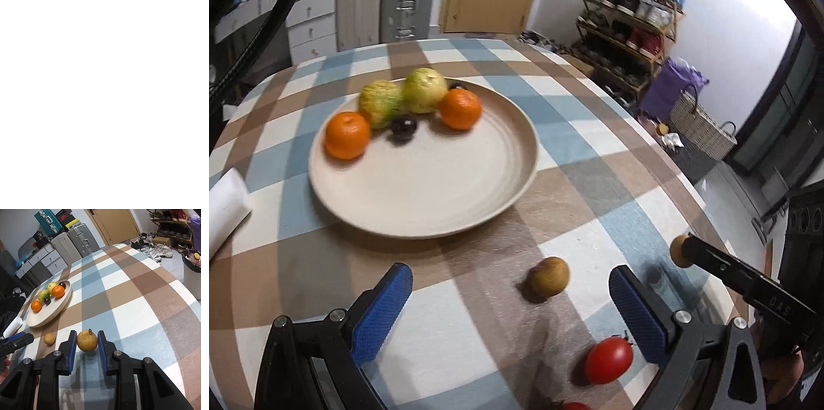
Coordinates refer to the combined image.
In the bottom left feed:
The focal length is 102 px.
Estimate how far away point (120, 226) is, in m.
2.034
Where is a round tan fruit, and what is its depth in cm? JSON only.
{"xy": [86, 340], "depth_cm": 12.2}
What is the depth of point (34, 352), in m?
0.227
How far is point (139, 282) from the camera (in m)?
0.202
